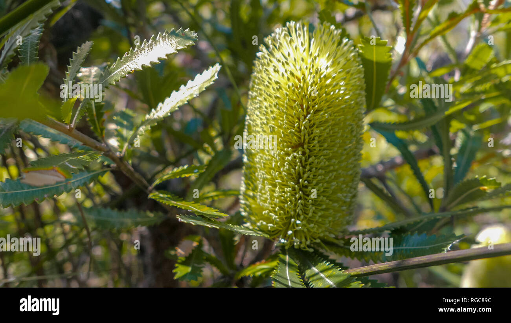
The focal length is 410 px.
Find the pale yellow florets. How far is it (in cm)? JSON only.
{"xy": [305, 135], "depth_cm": 26.8}
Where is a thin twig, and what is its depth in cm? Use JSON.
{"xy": [88, 235], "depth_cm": 29.8}
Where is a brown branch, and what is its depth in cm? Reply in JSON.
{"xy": [100, 148], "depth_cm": 24.7}
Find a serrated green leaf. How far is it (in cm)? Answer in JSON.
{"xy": [395, 247], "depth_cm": 27.2}
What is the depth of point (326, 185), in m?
0.273
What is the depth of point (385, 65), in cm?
30.3
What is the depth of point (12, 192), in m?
0.222
